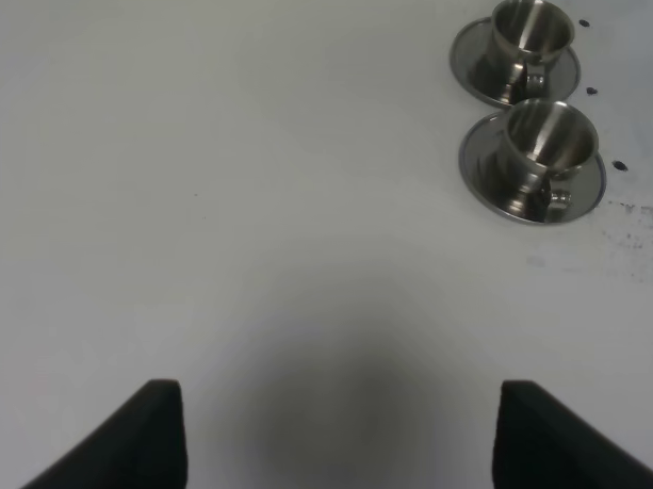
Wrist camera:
**Estimate how far from the lens the cups at (545,146) is.**
About 46.7 centimeters

